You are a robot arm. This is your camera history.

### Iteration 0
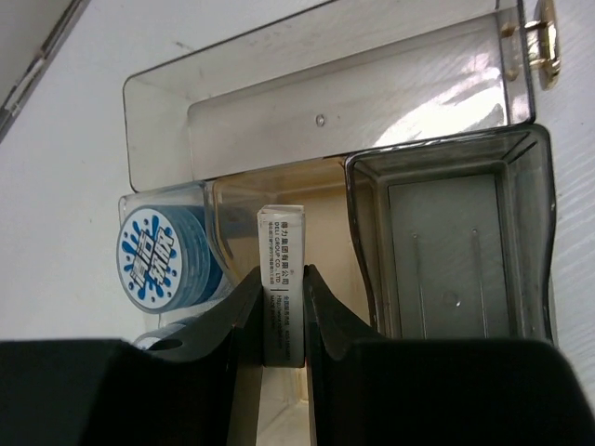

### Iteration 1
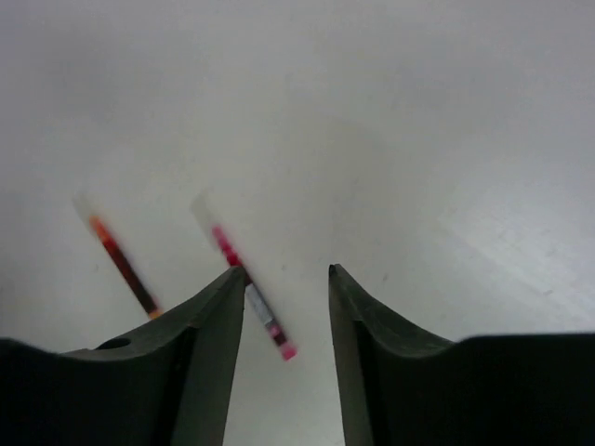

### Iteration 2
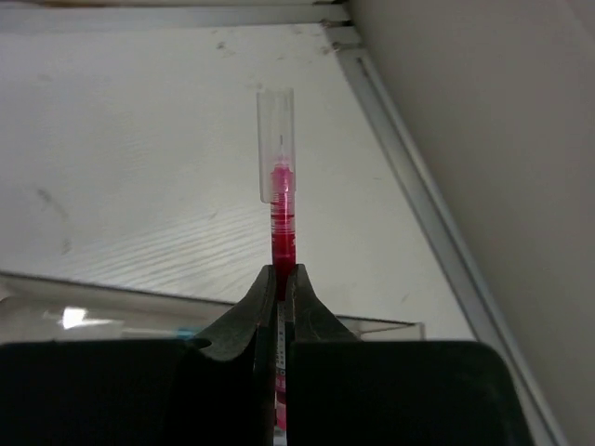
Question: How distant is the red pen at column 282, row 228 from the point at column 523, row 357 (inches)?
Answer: 12.9

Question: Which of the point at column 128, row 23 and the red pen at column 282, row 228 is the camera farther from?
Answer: point at column 128, row 23

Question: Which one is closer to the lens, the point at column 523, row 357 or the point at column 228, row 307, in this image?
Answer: point at column 228, row 307

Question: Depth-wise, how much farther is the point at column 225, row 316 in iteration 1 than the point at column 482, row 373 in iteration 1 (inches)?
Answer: 2.9

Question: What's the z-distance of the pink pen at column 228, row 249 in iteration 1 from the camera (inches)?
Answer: 10.7

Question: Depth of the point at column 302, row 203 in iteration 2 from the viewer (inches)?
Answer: 11.1

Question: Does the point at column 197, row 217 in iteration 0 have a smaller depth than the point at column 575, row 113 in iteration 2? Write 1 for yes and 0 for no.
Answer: 1

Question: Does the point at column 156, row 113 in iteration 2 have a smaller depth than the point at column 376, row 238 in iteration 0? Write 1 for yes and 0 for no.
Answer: 0

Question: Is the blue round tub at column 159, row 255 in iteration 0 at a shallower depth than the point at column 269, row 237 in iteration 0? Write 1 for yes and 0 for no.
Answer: 0

